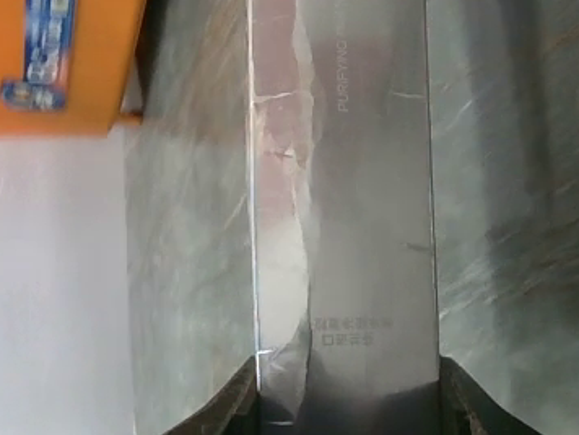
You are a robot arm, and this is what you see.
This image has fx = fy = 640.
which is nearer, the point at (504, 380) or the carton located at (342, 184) carton located at (342, 184)
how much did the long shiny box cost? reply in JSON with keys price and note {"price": null, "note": "can't tell the price from the photo"}
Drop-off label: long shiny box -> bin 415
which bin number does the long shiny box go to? bin 415
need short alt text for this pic Shiny silver box between black gripper fingers
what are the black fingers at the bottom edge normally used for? They're used to grip and hold objects.
